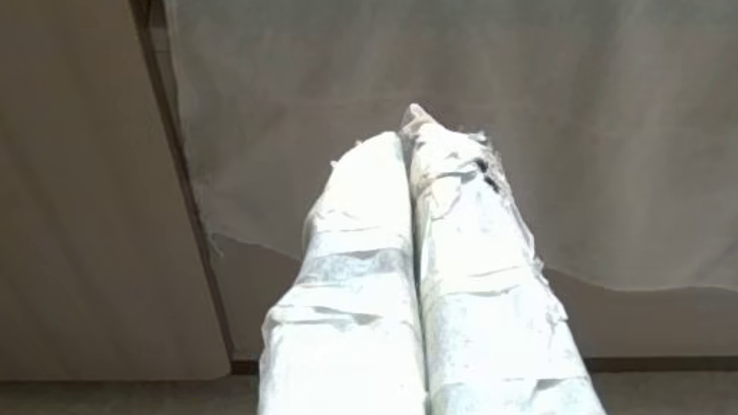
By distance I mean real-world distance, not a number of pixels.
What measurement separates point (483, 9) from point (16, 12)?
18.3cm

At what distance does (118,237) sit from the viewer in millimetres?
499

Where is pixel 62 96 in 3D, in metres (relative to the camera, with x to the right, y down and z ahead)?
(-0.135, -0.048, 0.396)

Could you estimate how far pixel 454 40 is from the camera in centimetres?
38.6

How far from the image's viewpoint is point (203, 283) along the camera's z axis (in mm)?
547

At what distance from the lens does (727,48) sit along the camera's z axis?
388 mm

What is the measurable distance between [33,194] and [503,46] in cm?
24.6

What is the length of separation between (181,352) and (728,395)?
16.43 inches

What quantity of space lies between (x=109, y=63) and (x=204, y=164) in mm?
85

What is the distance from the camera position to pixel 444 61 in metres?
0.395

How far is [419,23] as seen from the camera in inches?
14.89

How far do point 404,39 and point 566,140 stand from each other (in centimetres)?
10.2

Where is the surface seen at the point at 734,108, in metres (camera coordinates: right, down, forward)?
(0.163, -0.044, 0.419)

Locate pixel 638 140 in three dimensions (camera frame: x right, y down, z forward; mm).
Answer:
(125, -31, 436)

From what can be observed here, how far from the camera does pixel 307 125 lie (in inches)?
16.54

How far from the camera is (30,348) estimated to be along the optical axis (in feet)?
2.053

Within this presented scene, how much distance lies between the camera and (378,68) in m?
0.396
